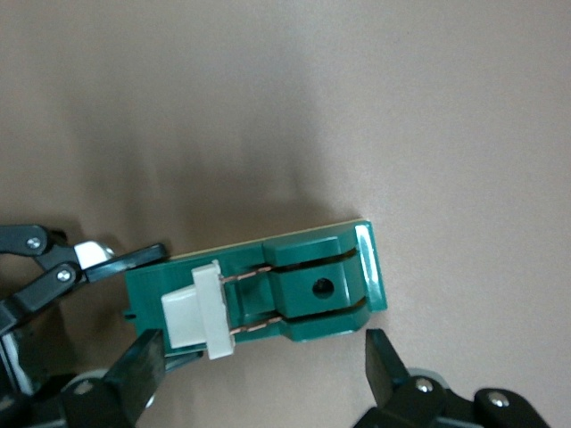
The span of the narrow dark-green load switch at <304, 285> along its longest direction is 12.0 cm.
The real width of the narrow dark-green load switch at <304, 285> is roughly 4.4 cm.
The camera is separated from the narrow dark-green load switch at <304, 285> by 14.2 cm.
